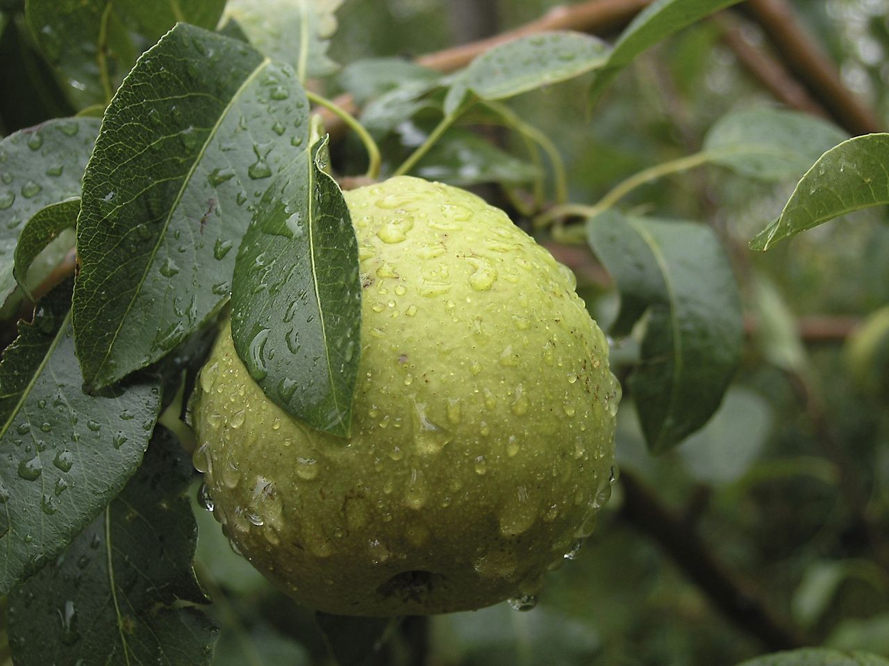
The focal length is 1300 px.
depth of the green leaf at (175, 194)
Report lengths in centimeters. about 22.5 centimetres
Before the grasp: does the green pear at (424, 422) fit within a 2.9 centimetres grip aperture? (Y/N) N
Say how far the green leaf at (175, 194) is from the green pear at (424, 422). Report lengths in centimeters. about 6.0 centimetres
